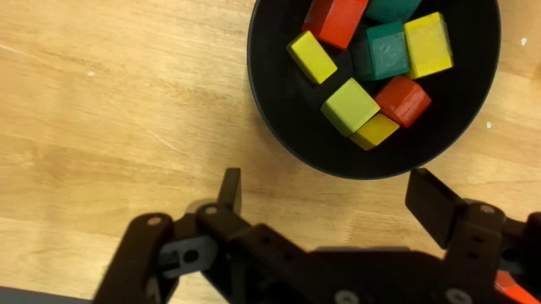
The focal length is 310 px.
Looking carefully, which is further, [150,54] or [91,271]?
[91,271]

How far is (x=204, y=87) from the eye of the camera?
265 mm

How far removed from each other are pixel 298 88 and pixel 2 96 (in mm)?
246

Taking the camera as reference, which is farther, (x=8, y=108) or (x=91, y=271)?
(x=91, y=271)

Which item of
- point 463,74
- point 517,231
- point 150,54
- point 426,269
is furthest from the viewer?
point 150,54

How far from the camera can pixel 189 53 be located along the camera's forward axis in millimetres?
259

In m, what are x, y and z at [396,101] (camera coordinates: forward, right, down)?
(0.237, 0.095, -0.040)

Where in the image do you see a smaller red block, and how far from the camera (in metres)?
[402, 100], 0.235 metres

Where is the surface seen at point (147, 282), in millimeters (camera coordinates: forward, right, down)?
(81, -32, 34)

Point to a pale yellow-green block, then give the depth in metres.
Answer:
(350, 107), 0.243 metres

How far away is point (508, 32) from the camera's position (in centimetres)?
27.2

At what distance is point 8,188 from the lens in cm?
27.3

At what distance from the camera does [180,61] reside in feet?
0.852

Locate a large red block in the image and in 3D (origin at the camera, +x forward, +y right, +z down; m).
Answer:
[338, 20], at (0.223, 0.048, -0.096)

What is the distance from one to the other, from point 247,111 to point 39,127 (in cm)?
17.7

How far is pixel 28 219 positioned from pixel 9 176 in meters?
0.042

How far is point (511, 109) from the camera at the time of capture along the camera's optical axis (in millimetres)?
287

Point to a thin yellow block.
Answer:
[312,57]

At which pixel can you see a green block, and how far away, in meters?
(386, 50), 0.227 meters

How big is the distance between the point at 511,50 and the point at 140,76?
1.065ft

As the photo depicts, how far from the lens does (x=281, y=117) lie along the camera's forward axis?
0.234m

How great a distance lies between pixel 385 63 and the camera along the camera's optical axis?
0.750 feet
